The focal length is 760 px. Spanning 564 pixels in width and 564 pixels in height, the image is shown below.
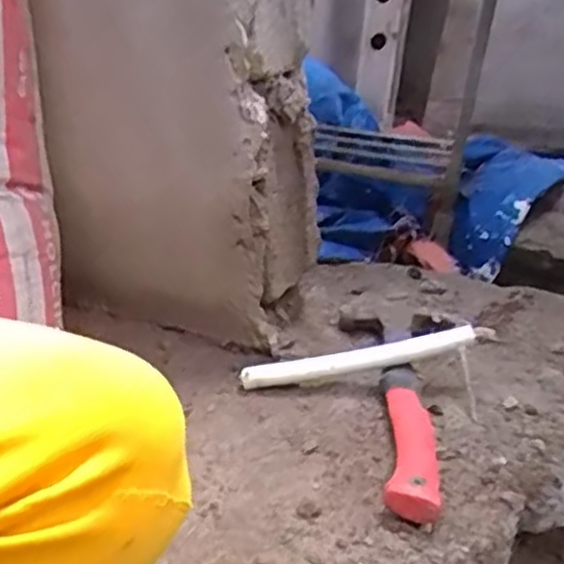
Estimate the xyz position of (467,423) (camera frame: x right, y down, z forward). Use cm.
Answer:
(16.8, 12.8, 69.5)

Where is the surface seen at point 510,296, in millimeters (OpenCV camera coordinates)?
(275, 18, 923)

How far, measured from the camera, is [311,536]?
57.9 centimetres

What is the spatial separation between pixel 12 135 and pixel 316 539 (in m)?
0.473

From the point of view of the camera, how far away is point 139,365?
0.400m

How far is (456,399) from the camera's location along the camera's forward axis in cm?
71.8

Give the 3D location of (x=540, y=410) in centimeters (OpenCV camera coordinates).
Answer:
(23.7, 11.8, 70.4)

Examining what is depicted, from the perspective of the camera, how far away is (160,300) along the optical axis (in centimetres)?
84.8

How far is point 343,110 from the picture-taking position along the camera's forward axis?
51.36 inches

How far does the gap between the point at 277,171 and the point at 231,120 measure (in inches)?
3.59

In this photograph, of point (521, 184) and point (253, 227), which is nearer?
point (253, 227)

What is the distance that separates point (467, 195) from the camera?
1.195 metres

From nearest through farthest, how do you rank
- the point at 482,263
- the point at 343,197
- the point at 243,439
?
the point at 243,439, the point at 482,263, the point at 343,197

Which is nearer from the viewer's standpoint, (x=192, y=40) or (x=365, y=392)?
(x=192, y=40)

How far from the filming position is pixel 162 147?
30.47 inches

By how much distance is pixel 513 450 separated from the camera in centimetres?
65.7

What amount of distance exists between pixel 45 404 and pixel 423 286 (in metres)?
0.681

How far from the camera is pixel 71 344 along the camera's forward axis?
403 millimetres

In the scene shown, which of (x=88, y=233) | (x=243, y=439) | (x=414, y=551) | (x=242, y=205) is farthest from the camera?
(x=88, y=233)

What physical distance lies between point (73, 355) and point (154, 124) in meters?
0.417

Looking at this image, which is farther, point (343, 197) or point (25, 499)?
point (343, 197)

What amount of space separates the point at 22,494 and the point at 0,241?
1.465 feet

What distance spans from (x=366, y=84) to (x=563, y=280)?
0.871 metres
